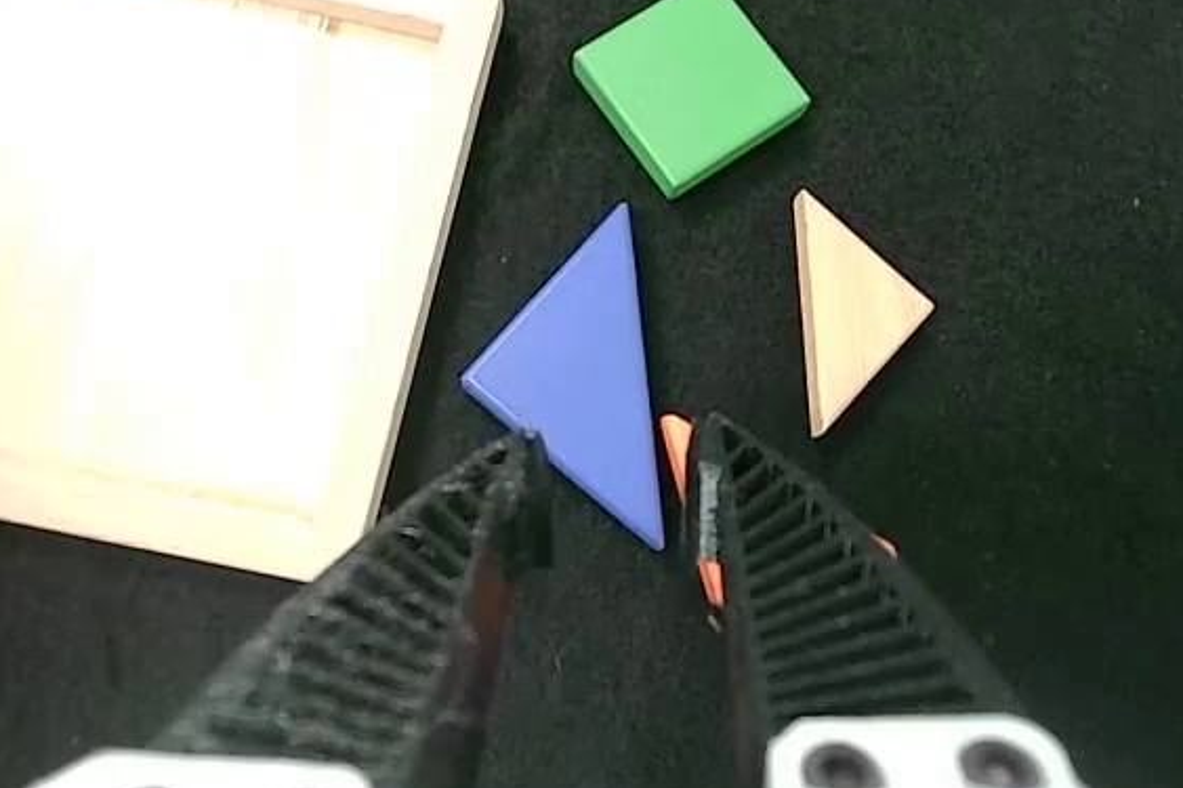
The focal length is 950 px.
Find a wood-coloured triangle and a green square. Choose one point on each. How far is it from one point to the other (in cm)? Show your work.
Wood-coloured triangle: at (847, 312), depth ~ 18.6 cm
Green square: at (692, 80), depth ~ 19.2 cm
Gap across the image ~ 5.5 cm
Depth gap = 19.2 - 18.6 = 0.6 cm
Straight-line distance = sqrt(gap across the image**2 + depth gap**2) = sqrt(5.5**2 + 0.6**2) = 5.5 cm
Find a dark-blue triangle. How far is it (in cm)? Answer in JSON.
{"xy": [580, 368], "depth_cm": 17.7}
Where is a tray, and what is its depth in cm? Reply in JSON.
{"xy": [433, 244], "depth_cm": 18.5}
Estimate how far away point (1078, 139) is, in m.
0.206
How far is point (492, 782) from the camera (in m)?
0.167
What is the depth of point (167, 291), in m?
0.181
